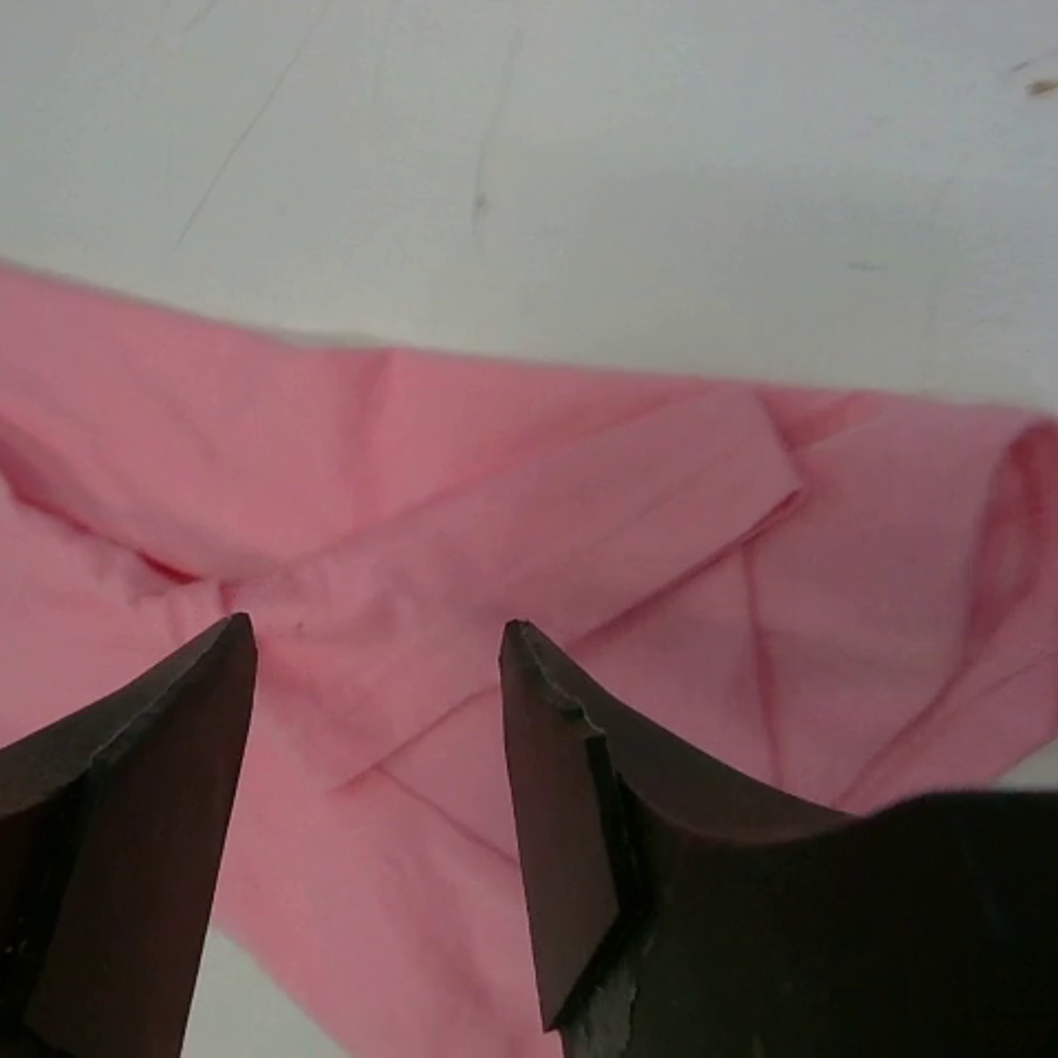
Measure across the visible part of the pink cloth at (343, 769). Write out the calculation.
Real span ~ 20.7 cm
Opposite edges: (305, 1005), (411, 351)
Apparent span = sqrt((411 - 305)**2 + (1005 - 351)**2) = 663 px
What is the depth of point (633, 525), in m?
0.22
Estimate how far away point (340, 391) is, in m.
0.27
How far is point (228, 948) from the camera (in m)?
0.29
